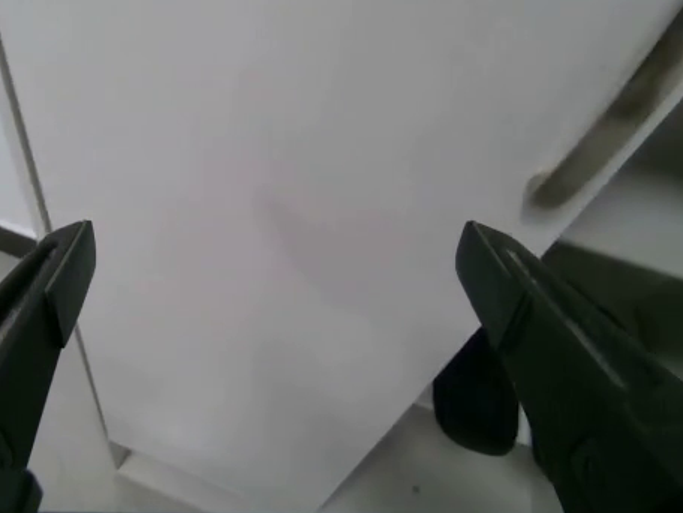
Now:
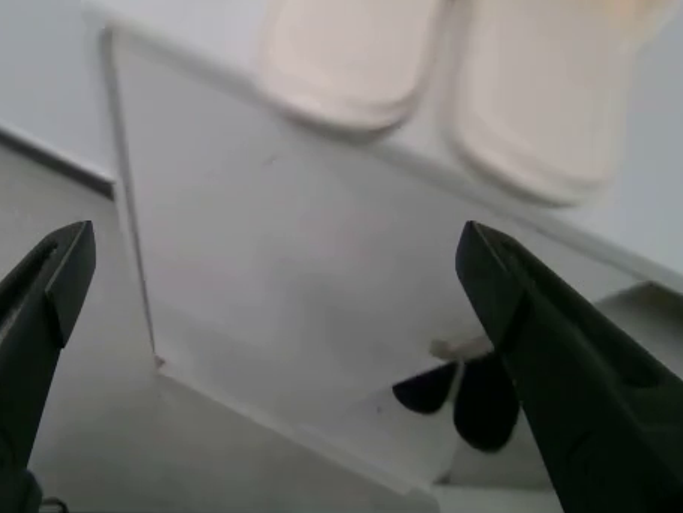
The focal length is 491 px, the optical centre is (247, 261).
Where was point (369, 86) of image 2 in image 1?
out of view
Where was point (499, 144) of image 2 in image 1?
out of view
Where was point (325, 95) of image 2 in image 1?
out of view
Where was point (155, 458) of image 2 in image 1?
out of view
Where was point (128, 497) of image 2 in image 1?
out of view
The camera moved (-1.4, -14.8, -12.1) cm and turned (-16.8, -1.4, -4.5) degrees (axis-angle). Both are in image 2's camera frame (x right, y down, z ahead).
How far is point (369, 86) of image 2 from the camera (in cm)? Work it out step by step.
Same point in image 1: out of view, so can't triangulate
Estimated depth ~ 19.6 cm
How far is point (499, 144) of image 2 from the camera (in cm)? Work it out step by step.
Same point in image 1: out of view, so can't triangulate
Estimated depth ~ 19.3 cm
